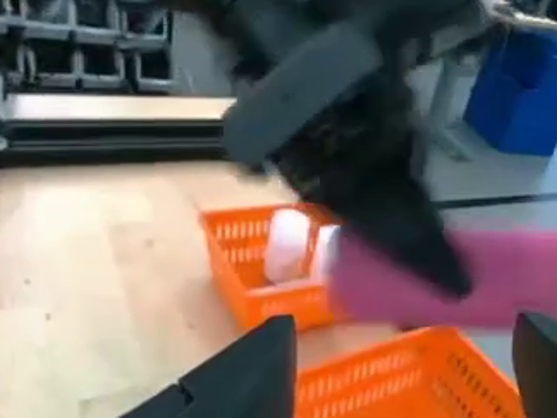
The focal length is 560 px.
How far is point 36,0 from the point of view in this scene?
83.67 inches

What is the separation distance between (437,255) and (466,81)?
139.60 inches

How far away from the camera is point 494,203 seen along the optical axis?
2.558 m

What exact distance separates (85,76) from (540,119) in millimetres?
2363

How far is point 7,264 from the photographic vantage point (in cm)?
46.8

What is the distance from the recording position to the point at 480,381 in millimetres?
361

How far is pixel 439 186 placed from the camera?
8.502 ft

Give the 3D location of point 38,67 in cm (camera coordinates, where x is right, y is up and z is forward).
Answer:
(-88.5, 52.2, 223.7)

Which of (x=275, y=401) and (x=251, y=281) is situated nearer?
(x=275, y=401)

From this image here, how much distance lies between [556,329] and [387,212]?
14.3 centimetres

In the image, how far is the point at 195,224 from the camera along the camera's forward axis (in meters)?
0.554

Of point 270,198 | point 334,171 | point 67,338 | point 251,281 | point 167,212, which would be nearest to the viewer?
point 334,171

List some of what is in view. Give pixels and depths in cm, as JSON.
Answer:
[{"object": "small white bottle", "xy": [296, 245], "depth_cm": 46.9}]

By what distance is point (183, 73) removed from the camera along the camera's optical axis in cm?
251.4

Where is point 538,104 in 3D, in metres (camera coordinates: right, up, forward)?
(1.459, 0.590, 2.989)

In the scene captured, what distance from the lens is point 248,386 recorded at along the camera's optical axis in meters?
0.074

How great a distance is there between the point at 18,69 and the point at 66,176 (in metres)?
1.848

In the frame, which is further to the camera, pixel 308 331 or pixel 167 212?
pixel 167 212
